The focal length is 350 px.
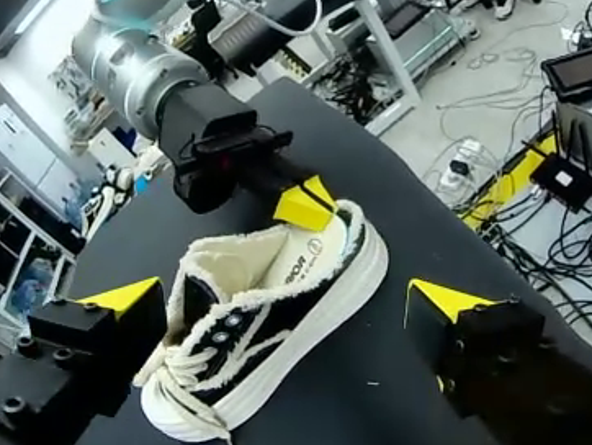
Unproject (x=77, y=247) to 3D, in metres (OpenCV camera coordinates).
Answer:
(-2.333, 0.364, 3.205)

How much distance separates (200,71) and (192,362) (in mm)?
273

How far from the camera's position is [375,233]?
0.896 ft

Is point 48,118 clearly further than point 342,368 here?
Yes

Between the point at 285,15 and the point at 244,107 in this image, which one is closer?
the point at 244,107

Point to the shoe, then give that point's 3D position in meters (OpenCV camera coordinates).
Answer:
(260, 329), at (-0.023, 0.072, 0.222)

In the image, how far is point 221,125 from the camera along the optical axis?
0.28 metres

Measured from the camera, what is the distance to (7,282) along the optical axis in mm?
2252

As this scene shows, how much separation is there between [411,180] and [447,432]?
0.22 metres

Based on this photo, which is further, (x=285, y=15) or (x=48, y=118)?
(x=48, y=118)

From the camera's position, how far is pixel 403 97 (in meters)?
1.54

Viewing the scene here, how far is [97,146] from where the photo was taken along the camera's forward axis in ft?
10.63

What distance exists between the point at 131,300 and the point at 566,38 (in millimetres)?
1958

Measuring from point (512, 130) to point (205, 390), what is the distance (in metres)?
1.37

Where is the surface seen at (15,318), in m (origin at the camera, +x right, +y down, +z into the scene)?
(-2.357, 0.953, 2.168)

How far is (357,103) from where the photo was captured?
1775 mm

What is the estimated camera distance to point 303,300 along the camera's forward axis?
228 millimetres

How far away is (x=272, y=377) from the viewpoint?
0.25 meters
